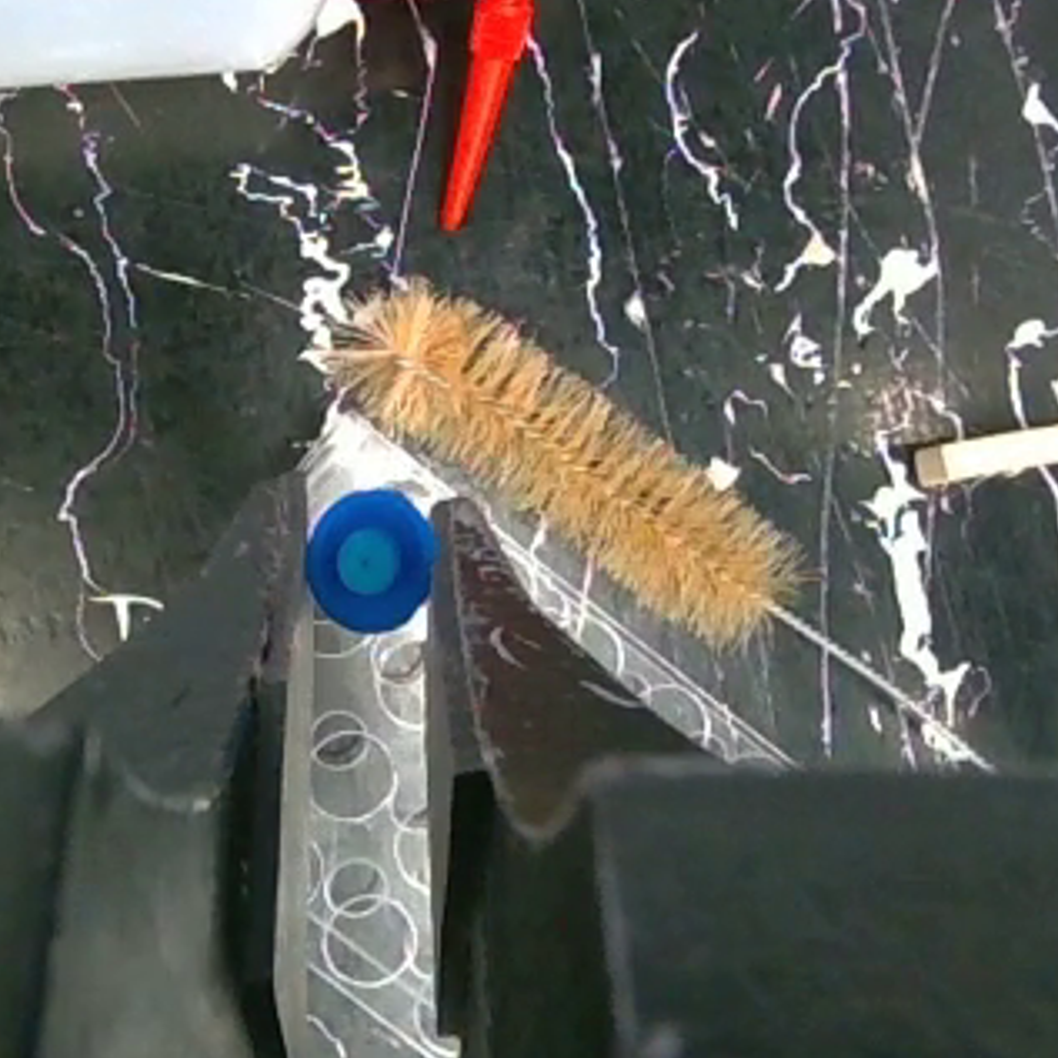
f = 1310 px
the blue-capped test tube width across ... 0.012 m
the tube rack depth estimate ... 0.239 m
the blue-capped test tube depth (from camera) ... 0.125 m
